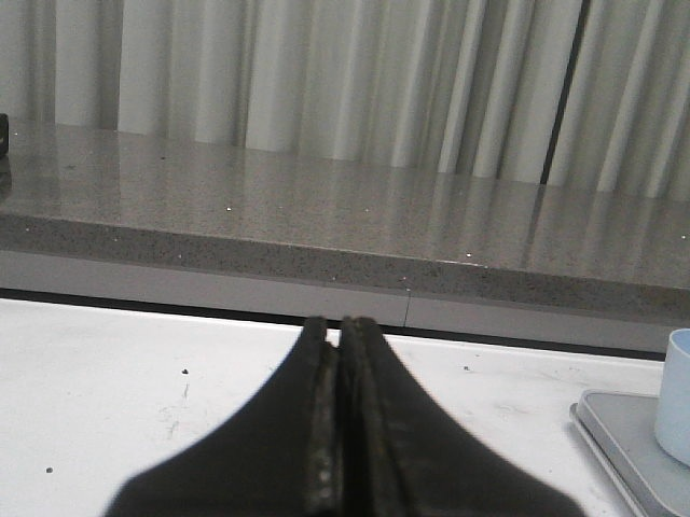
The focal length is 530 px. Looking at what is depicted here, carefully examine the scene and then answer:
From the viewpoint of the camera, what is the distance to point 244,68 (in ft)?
3.852

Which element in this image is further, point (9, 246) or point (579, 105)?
point (579, 105)

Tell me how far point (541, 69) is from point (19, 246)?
3.372ft

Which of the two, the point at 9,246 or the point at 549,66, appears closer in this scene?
the point at 9,246

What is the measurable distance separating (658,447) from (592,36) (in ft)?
3.151

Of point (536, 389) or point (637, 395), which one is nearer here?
point (637, 395)

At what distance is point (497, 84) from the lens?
114.6 cm

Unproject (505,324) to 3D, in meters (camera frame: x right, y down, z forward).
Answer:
(0.186, 0.105, 0.618)

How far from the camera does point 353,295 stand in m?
0.597

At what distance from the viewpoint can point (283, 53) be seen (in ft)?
3.675

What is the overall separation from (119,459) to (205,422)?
0.223 feet

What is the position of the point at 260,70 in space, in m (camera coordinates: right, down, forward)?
(-0.184, -0.354, 1.143)

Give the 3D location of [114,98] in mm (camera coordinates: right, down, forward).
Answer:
(-504, -297, 1162)

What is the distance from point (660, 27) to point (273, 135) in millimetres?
849

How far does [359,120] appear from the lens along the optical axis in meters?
1.182

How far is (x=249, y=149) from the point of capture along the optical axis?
1162mm

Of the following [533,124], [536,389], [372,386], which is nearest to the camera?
[372,386]

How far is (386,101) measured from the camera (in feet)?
3.856

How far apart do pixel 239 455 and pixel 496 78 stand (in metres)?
1.188

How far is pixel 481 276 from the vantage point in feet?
1.921

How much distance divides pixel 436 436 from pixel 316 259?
19.90 inches

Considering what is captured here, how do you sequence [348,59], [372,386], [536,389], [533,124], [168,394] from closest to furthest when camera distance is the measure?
[372,386], [168,394], [536,389], [348,59], [533,124]

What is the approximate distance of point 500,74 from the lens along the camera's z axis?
1.140 m
